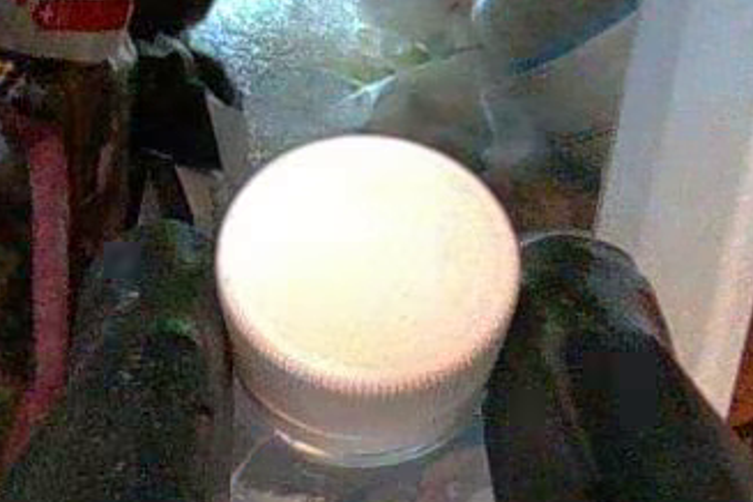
1. Planning a pinch grasp: is the white cap narrower than the 0.052m finger gap? (Y/N)
Y.
